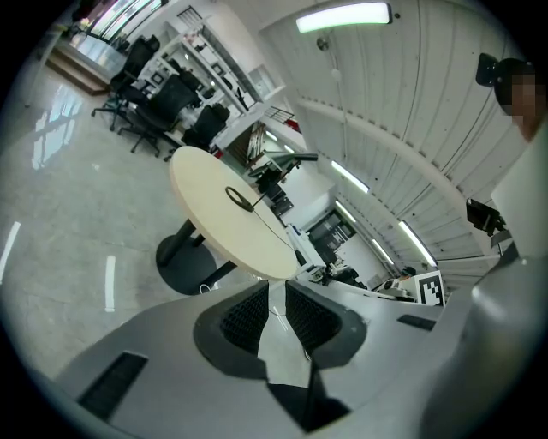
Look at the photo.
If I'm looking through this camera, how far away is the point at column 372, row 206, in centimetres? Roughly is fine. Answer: It's about 352 centimetres away.
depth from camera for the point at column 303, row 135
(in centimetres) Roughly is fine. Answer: The camera is 362 centimetres from the point at column 303, row 135.
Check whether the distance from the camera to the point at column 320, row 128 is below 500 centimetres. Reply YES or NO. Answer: YES.
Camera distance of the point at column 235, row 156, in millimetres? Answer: It's about 5171 millimetres away.
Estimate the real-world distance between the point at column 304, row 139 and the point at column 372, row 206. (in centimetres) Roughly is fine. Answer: 305 centimetres
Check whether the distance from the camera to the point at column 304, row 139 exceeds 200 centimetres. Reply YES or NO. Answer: YES.
